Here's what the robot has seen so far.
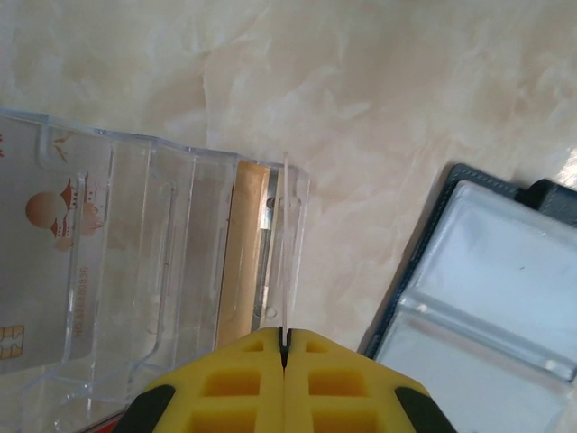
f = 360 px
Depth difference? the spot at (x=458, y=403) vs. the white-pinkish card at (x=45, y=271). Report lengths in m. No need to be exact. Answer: ~0.06 meters
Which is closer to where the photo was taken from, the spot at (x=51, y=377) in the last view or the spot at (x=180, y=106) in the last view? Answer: the spot at (x=51, y=377) in the last view
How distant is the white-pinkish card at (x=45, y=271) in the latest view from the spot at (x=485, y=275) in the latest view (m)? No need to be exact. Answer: ~0.19 meters
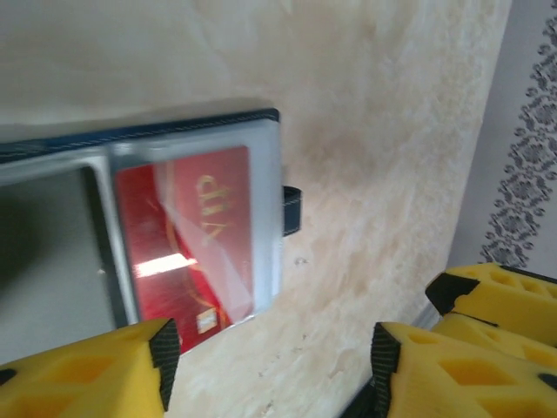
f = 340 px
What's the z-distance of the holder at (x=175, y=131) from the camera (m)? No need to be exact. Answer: ~0.13 meters
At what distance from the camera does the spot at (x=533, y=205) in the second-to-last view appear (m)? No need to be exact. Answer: ~0.18 meters
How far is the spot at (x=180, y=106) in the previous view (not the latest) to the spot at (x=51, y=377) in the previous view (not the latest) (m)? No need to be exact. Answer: ~0.14 meters
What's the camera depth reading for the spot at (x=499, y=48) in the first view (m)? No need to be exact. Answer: ~0.18 meters
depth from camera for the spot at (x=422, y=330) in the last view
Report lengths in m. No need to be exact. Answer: ~0.08 meters
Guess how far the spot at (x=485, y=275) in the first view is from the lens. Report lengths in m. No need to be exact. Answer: ~0.18 meters
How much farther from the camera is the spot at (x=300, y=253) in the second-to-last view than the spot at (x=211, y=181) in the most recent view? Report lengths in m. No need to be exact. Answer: 0.06 meters
